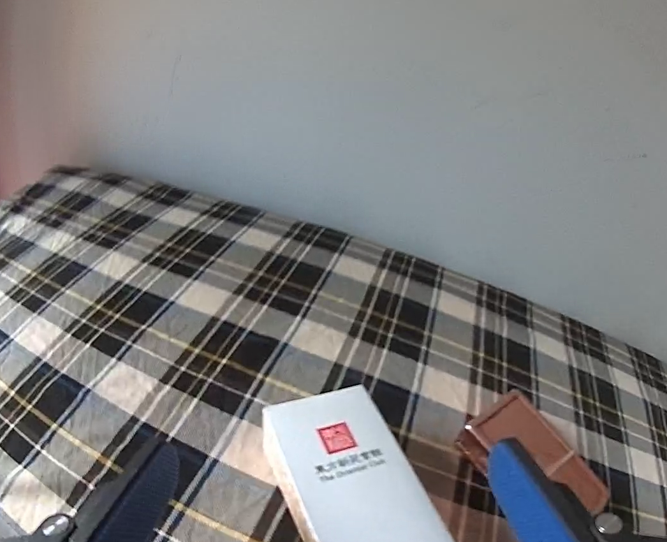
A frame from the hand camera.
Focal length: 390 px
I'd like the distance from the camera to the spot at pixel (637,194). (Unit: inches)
8 in
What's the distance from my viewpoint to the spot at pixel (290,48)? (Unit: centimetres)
25 cm
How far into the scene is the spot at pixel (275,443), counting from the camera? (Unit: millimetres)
118 mm
